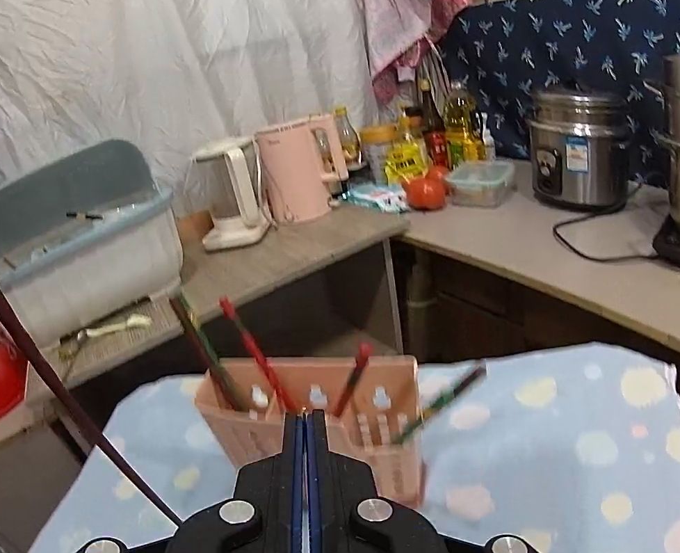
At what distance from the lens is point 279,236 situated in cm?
94.4

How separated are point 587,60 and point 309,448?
121.1 cm

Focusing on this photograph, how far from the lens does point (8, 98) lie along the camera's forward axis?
0.678m

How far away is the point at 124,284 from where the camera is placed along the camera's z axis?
28.06 inches

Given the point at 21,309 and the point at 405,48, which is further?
the point at 405,48

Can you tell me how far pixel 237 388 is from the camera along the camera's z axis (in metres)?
0.396

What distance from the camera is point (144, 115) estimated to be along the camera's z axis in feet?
2.882

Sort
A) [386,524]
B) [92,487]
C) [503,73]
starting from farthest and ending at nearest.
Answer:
[503,73] > [92,487] > [386,524]

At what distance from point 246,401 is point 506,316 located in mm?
681

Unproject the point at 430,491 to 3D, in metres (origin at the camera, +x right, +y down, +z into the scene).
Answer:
(0.091, 0.205, 0.375)

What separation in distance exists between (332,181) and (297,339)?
1.448 feet

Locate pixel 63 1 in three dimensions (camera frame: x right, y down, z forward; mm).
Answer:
(-585, -636, 664)

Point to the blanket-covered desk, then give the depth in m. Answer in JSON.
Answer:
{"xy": [580, 479], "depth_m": 0.333}

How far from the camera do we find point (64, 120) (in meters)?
0.776

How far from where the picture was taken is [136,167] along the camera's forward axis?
78.8cm

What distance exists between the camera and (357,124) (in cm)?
122.6

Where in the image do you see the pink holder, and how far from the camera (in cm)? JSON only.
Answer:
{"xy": [386, 451], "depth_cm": 31.5}

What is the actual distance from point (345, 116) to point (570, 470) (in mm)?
1061

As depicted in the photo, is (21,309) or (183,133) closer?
(21,309)
